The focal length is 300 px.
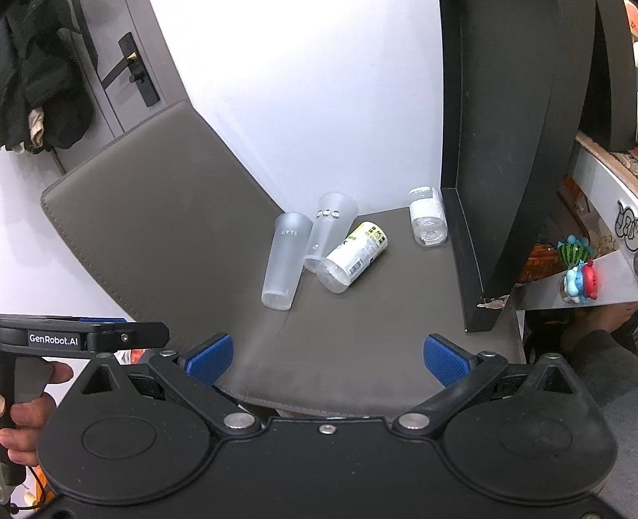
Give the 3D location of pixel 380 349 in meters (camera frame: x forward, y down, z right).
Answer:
(0.396, 0.104, 0.074)

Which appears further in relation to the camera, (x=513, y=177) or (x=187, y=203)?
(x=187, y=203)

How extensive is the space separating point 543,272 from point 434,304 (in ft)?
0.557

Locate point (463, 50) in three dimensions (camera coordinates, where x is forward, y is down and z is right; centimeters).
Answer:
(34.4, -36.9, 22.5)

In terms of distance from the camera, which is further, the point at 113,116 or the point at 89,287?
the point at 89,287

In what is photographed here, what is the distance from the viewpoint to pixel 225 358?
11.5cm

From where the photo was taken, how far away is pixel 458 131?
1.526ft

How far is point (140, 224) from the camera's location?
0.365 metres

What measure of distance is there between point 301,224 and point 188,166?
246mm

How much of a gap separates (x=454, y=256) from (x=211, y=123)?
0.570m

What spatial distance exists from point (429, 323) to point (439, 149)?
34.0 centimetres

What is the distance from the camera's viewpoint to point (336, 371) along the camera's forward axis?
1.284 ft

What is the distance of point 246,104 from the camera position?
520mm

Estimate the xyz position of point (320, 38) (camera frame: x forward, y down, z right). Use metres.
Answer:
(0.401, -0.415, -0.011)

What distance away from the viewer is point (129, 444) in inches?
1.66

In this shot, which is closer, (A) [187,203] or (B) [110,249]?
(B) [110,249]

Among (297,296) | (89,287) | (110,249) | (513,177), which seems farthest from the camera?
(89,287)

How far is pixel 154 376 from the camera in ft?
0.244

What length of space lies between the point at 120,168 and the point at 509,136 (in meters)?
0.512

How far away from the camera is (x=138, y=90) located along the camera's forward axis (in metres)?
0.505

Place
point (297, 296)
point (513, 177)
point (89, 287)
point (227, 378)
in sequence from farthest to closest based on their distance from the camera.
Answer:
point (89, 287), point (297, 296), point (227, 378), point (513, 177)

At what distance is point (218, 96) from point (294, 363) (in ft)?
1.782

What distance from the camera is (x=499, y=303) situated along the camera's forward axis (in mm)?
305
